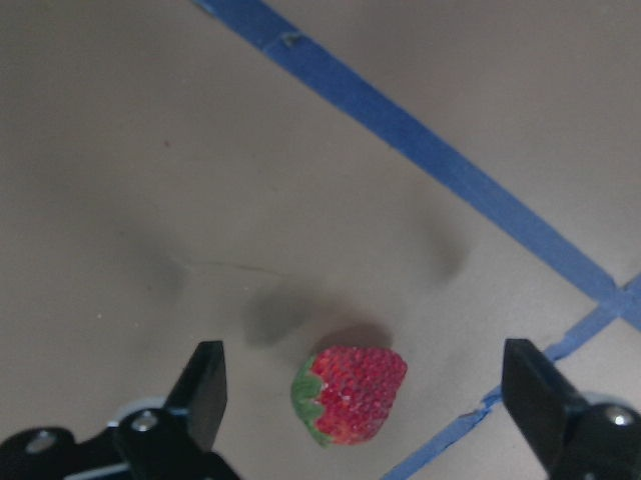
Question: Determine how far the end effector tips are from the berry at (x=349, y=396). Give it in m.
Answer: 0.02

